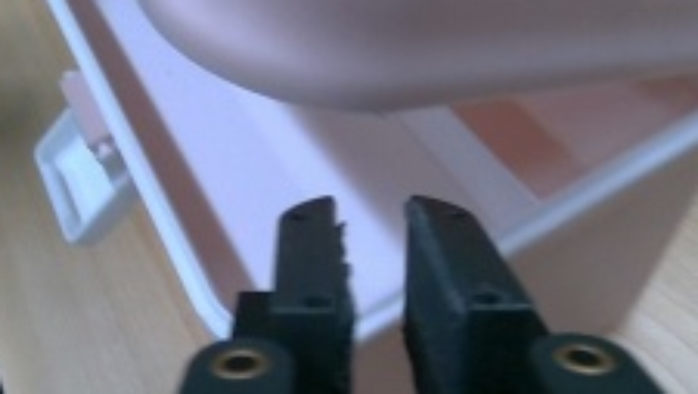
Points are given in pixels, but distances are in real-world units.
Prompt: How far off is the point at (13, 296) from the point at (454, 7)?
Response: 284 millimeters.

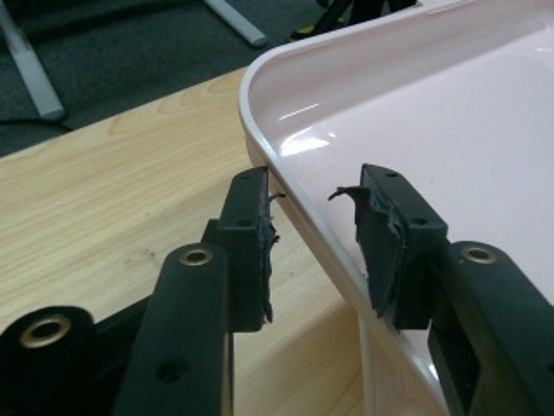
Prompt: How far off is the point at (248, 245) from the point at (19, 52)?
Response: 1605 millimeters.

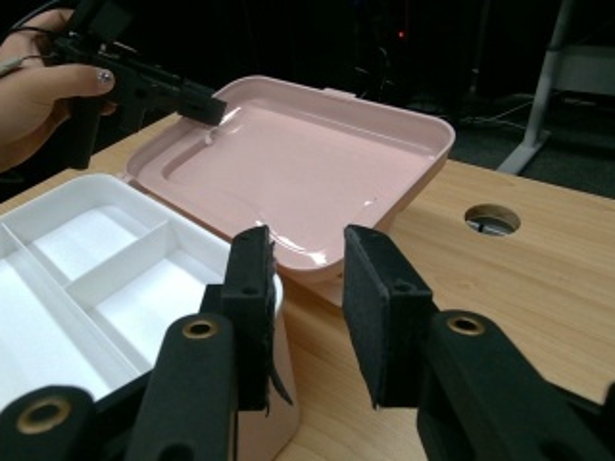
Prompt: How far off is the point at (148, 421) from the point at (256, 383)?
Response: 29 millimeters.

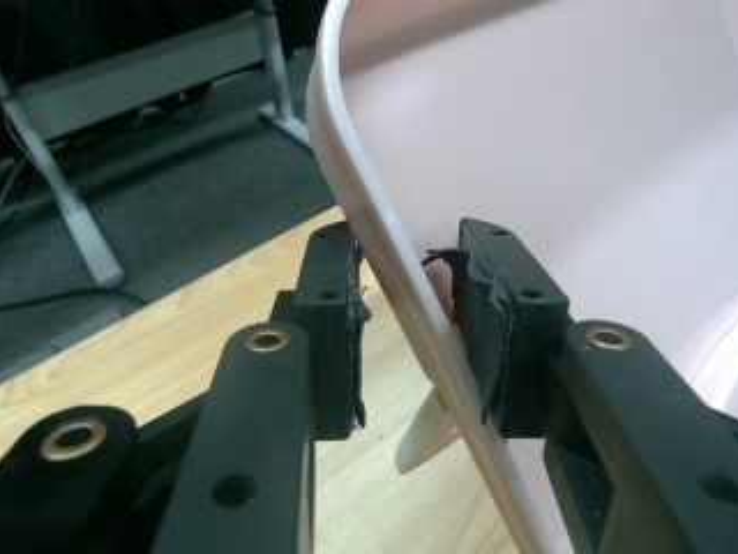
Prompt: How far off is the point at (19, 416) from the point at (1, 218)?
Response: 1565 millimeters.

